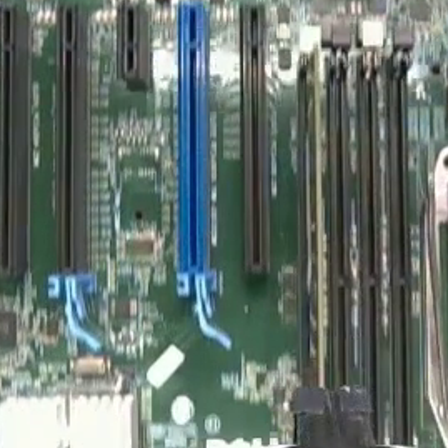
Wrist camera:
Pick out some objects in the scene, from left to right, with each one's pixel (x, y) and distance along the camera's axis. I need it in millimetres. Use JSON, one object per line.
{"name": "black expansion slot", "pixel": [72, 140], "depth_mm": 220}
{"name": "black expansion slot", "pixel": [134, 35], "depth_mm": 218}
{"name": "blue expansion slot", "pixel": [194, 42], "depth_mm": 219}
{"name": "black expansion slot", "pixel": [253, 97], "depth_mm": 223}
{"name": "black memory slot", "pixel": [368, 199], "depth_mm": 224}
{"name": "black memory slot", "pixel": [397, 170], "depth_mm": 224}

